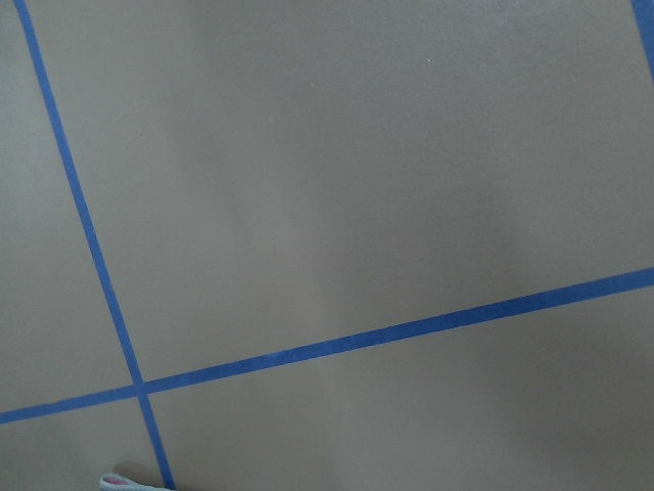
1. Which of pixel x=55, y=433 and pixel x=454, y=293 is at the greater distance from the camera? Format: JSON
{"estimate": "pixel x=55, y=433"}
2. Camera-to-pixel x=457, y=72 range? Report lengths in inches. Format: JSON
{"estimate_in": 11.2}
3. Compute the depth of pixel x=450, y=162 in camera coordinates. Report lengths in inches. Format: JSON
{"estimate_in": 11.5}
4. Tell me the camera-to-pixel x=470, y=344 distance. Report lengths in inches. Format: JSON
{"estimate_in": 11.8}
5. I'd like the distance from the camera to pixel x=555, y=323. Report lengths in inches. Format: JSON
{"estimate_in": 11.2}
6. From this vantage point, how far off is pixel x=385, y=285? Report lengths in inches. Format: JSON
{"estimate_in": 12.3}
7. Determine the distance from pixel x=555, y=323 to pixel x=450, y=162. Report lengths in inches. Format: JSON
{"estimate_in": 4.6}
